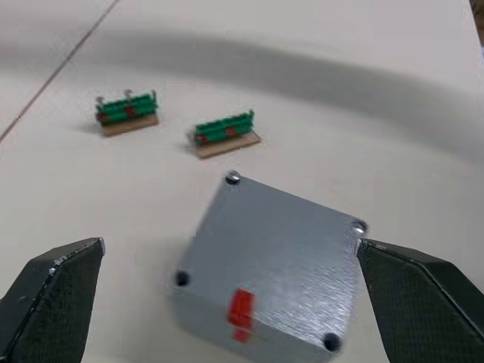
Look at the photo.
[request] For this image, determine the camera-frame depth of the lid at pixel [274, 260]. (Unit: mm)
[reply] 145 millimeters.
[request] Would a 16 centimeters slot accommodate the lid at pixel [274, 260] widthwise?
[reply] Yes.
